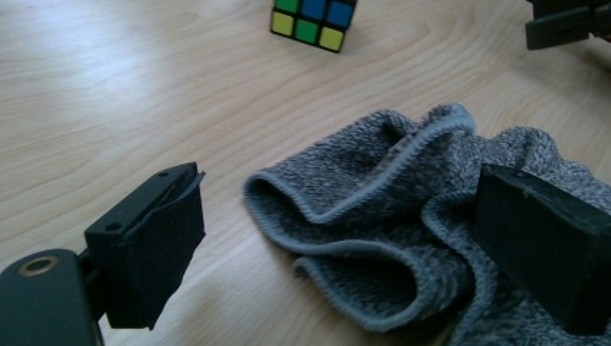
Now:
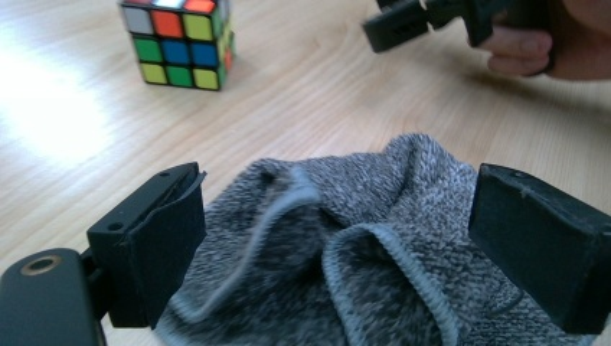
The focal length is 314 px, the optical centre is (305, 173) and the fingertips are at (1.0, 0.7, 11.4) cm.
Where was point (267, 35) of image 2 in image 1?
[380, 11]
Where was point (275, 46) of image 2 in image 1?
[388, 24]
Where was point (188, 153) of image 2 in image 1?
[312, 103]
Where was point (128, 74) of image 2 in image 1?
[254, 20]
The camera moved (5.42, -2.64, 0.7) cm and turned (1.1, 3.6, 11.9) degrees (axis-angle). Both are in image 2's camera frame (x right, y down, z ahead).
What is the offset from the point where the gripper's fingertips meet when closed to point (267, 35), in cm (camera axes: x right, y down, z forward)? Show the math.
In image 1: (380, 11)
Lens distortion: small
Without the rotation = (380, 11) rotated by (-1.1, -3.6, -11.9) degrees = (325, 10)
Shift in x = 325 - 267 = 58 px
Pixels from centre = 325 - 305 = 20 px
Depth = (focal length × move right - pixels from centre × move ahead) / shift = (314 × 5.42 - 20 × 0.7) / 58 = (1701.88 - 14) / 58 = 1687.88 / 58 = 29.1 cm
Right of the camera = (x - centre x) × depth / focal length = (267 - 305) × 29.1 / 314 = -3.5 cm
Down from the camera = (y - centre y) × depth / focal length = (35 - 173) × 29.1 / 314 = -12.8 cm
From the fingertips = (right, down, depth) - fingertips = (-3.5, -12.8, 29.1) - (1.0, 0.7, 11.4) = (-4.5, -13.5, 17.7) cm
Is that point where the fingertips would close? no
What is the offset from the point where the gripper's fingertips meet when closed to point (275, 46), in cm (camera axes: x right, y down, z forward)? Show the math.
In image 1: (388, 24)
Lens distortion: small
Without the rotation = (388, 24) rotated by (-1.1, -3.6, -11.9) degrees = (336, 21)
Shift in x = 336 - 275 = 61 px
Pixels from centre = 336 - 305 = 31 px
Depth = (focal length × move right - pixels from centre × move ahead) / shift = (314 × 5.42 - 31 × 0.7) / 61 = (1701.88 - 21.7) / 61 = 1680.18 / 61 = 27.5 cm
Right of the camera = (x - centre x) × depth / focal length = (275 - 305) × 27.5 / 314 = -2.6 cm
Down from the camera = (y - centre y) × depth / focal length = (46 - 173) × 27.5 / 314 = -11.1 cm
From the fingertips = (right, down, depth) - fingertips = (-2.6, -11.1, 27.5) - (1.0, 0.7, 11.4) = (-3.6, -11.8, 16.1) cm
Is that point where the fingertips would close? no
